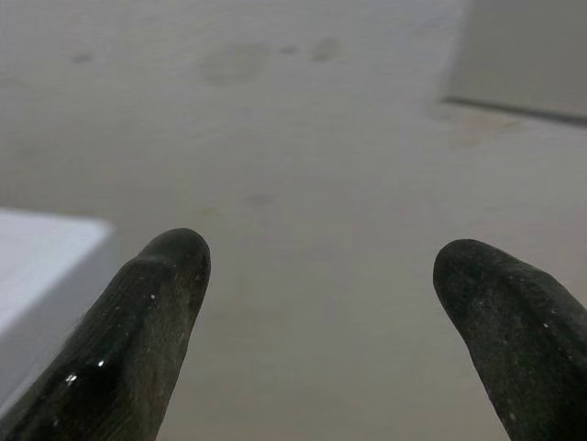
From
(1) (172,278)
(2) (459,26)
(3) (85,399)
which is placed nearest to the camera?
(3) (85,399)

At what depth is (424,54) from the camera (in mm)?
401

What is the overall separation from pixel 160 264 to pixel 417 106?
408mm

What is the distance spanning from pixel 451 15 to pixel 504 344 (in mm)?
406

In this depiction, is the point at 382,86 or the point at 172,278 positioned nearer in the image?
the point at 172,278

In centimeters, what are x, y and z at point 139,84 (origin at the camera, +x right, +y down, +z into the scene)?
(-18.4, -15.9, 43.8)

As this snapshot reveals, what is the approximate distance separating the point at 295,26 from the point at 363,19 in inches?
2.82

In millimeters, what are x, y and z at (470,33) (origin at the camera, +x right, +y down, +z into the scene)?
(182, -194, 389)

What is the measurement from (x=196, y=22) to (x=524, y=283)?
0.429m

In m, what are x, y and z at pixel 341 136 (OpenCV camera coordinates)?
(0.053, -0.098, 0.444)

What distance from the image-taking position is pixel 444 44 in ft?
1.296

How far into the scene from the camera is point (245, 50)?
41.2 centimetres

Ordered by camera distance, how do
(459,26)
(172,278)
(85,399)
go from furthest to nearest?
(459,26)
(172,278)
(85,399)

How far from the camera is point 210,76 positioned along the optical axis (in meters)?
0.427

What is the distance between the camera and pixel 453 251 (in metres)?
0.095

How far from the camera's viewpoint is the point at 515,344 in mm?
70

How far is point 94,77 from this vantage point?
44.0 cm

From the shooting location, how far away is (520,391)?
69mm

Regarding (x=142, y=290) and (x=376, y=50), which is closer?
(x=142, y=290)

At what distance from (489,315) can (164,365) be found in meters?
0.068

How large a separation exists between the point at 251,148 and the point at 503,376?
1.357ft

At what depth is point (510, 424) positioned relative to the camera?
7.1 cm

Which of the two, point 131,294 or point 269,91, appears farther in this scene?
point 269,91
